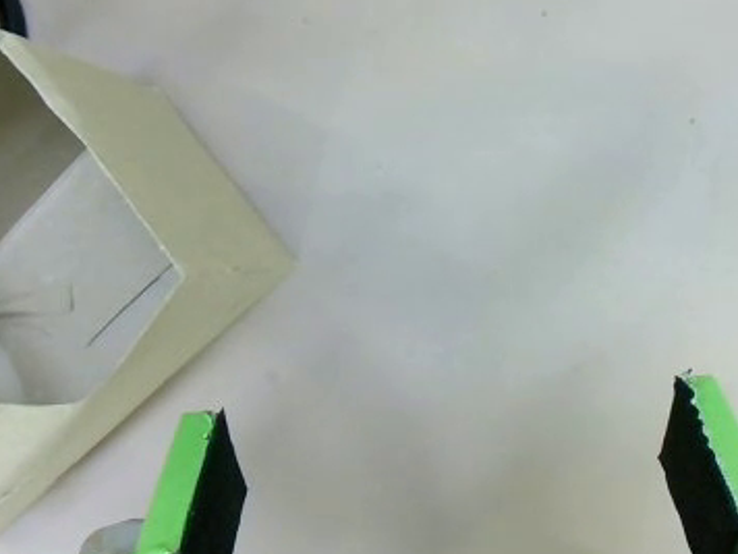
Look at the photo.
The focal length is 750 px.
I'd like the distance from the camera to the cardboard box located at <191, 237>.
A: 32.9 in
B: 7.4 in
C: 15.6 in
D: 69.4 in
=> B
Depth estimate for pixel <183, 370>, please.
A: 21.5 in
B: 10.3 in
C: 4.9 in
=> B
What is the distance between pixel <183, 370> and the cardboard box located at <191, 237>, measured point to point?
A: 3.4 in
B: 7.3 in
C: 33.9 in
D: 15.8 in
=> A
What's the camera depth reading for pixel <102, 241>?
A: 23.0 in
B: 10.5 in
C: 50.6 in
=> B
Checking: how far is pixel <357, 505> from my camera right now?
A: 9.8 in
B: 17.1 in
C: 5.6 in
D: 3.2 in
=> A
